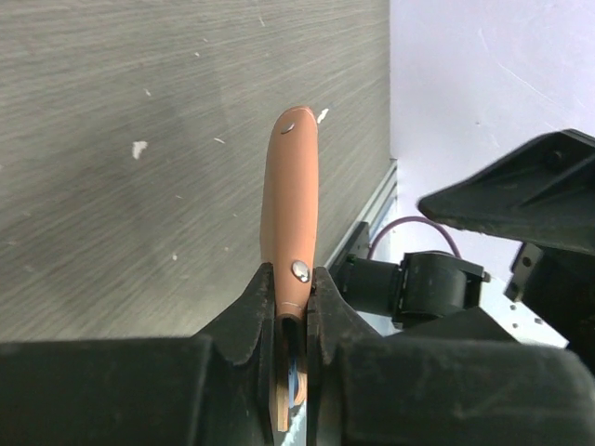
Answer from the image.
What's the camera's distance to the spot located at (291, 205)? A rough figure will do.
=> around 13 cm
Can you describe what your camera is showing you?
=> My black gripper is holding an orange-brown handle-like object with metal rivets above a speckled grey-brown surface, with a pale area and black equipment with a cable on the right.
Camera-wise, point (519, 72) or point (510, 214), which is closer?
=> point (510, 214)
How much more distant from the viewpoint is point (407, 77) than point (91, 306)? A rough figure will do.
=> around 46 cm
farther from camera: point (243, 238) than point (518, 407)? Write 1 for yes and 0 for no.
=> 1
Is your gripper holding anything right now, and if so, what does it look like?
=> Yes, I'm holding a long, slim orange-brown object with shiny metal rivets, which looks like a handle.
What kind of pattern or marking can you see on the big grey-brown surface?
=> Fine wood-like grain with scattered pale specks
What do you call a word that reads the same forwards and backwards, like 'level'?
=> It's called a palindrome.
